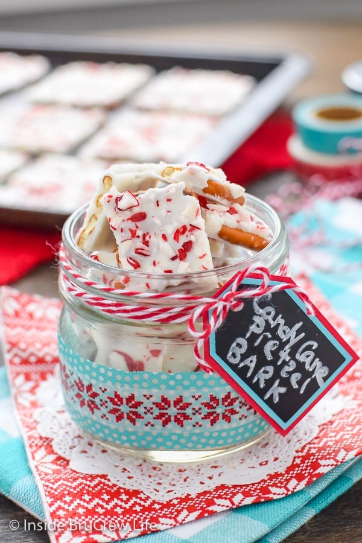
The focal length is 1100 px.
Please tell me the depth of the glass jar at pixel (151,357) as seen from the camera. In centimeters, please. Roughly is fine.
That's 37 cm.
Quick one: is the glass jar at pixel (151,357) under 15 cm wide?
yes
